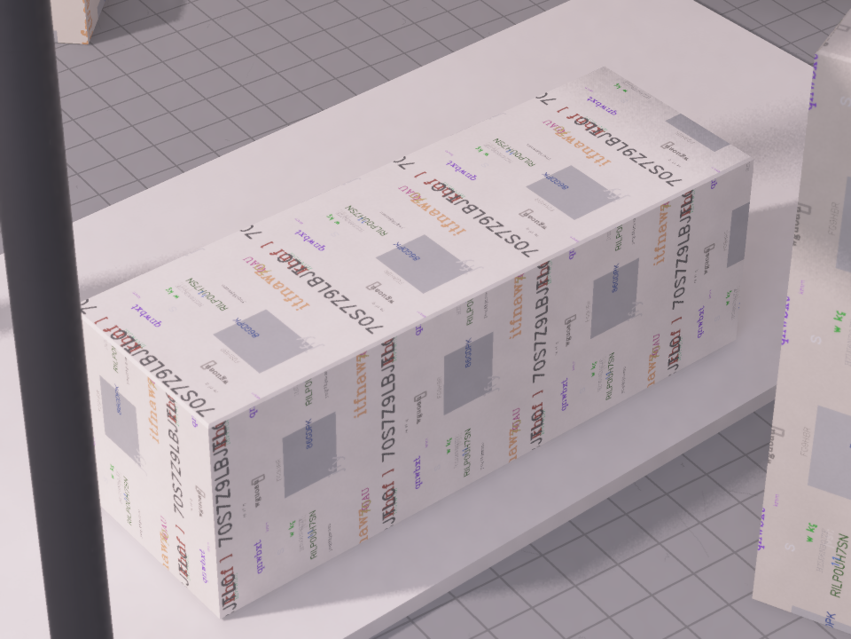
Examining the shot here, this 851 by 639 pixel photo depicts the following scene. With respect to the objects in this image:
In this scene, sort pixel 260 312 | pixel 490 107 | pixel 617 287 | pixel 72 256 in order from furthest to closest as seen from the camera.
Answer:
1. pixel 490 107
2. pixel 617 287
3. pixel 260 312
4. pixel 72 256

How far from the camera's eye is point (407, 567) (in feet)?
2.353

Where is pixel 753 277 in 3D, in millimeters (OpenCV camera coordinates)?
(107, -14, 826)

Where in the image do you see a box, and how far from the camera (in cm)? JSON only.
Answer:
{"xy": [410, 332], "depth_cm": 69.2}

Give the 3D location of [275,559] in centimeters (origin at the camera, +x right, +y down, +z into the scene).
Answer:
(-4.2, 6.6, 70.2)

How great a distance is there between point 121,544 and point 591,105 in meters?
0.197

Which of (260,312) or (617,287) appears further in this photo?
(617,287)

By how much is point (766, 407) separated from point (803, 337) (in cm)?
13.1

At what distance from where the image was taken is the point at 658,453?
0.757 meters

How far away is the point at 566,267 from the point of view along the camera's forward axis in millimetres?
723

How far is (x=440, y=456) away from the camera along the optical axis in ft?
2.389

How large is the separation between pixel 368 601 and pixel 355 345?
0.075 meters

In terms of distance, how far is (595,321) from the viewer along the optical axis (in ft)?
2.444

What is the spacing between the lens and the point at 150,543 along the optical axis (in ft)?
2.354

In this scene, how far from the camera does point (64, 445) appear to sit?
574 mm

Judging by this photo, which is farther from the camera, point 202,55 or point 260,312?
point 202,55

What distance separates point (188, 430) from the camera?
0.667 metres

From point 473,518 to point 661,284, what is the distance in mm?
92
